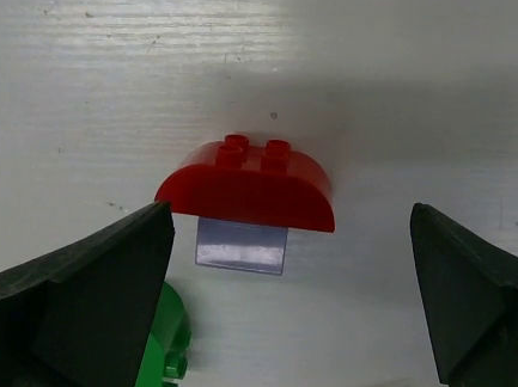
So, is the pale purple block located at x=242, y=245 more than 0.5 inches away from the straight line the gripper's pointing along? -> Yep.
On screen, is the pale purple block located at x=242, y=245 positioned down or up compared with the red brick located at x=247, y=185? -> Down.
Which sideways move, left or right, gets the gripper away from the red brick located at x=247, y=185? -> Right.
